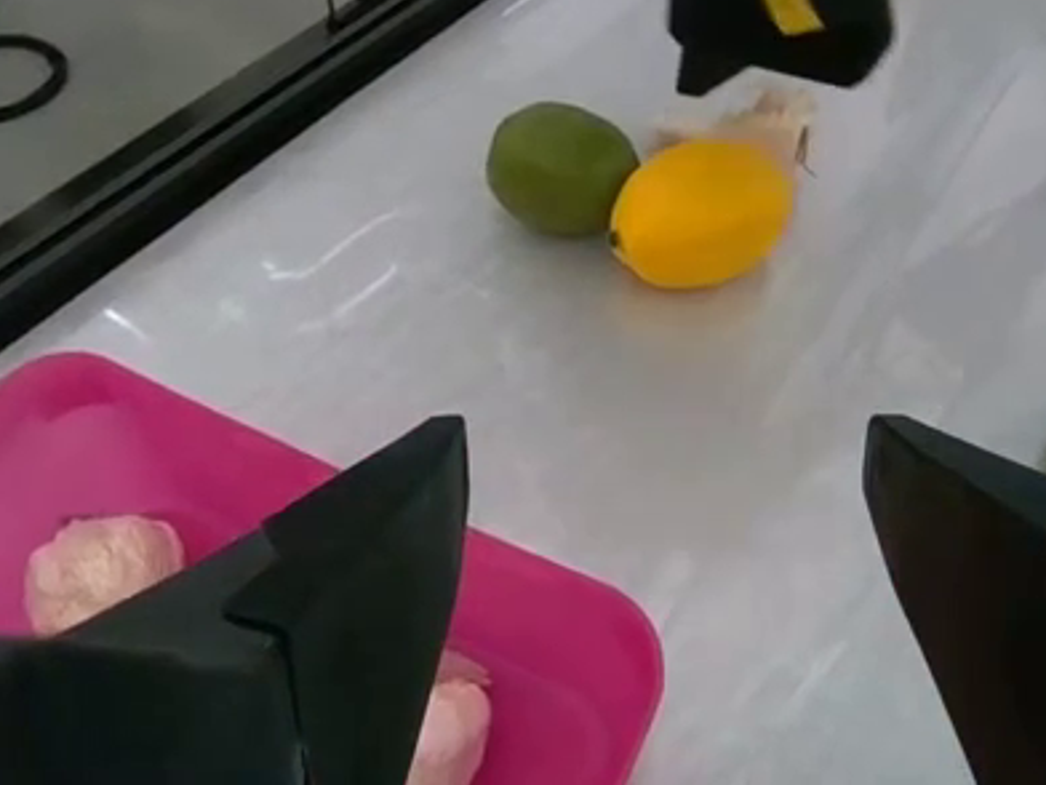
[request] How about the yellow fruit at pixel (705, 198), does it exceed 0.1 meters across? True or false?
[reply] false
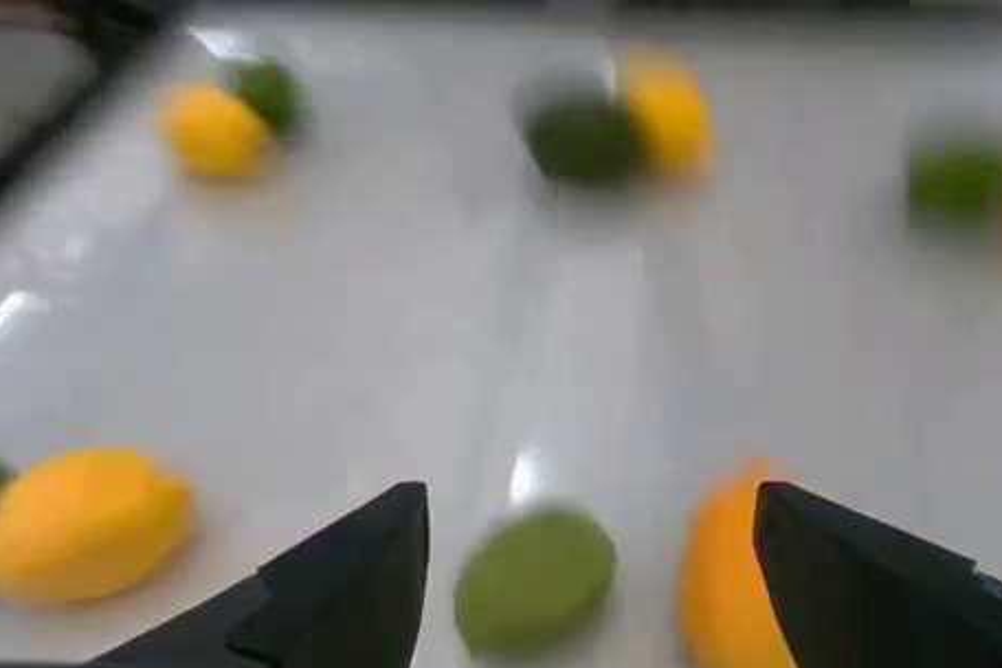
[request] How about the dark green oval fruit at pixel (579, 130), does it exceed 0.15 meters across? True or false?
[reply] false
